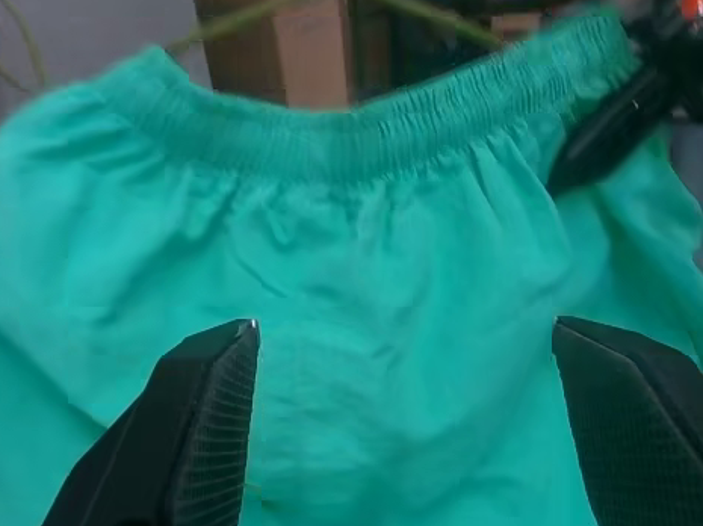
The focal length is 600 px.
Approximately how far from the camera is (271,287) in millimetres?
251

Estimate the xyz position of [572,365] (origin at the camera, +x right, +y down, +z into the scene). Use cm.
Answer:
(3.7, 1.7, 9.9)

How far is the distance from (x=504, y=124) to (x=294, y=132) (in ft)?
0.307

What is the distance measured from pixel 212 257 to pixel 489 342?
0.121 meters

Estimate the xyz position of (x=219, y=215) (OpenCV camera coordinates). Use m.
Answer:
(-0.056, -0.020, 0.258)

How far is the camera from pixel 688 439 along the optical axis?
6.6 centimetres

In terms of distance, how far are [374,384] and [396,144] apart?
105 mm

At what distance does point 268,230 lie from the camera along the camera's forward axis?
259 millimetres

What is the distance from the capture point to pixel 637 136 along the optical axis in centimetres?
26.4

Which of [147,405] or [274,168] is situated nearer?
[147,405]

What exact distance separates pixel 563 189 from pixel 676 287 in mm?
70

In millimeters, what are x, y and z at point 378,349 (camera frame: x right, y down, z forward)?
(11, 35, 241)

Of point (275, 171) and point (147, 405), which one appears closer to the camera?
point (147, 405)

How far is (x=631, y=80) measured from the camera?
0.259 metres

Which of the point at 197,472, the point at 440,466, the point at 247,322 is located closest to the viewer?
the point at 197,472

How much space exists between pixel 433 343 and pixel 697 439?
0.183 meters

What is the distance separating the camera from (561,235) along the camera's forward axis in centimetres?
25.9

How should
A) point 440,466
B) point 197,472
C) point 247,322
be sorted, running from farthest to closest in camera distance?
point 440,466
point 247,322
point 197,472

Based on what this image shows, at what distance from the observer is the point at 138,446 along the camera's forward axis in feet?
0.224

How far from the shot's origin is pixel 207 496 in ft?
0.238

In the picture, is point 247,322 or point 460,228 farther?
point 460,228

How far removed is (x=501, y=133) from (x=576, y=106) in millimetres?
36

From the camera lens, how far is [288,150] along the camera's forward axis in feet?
0.854
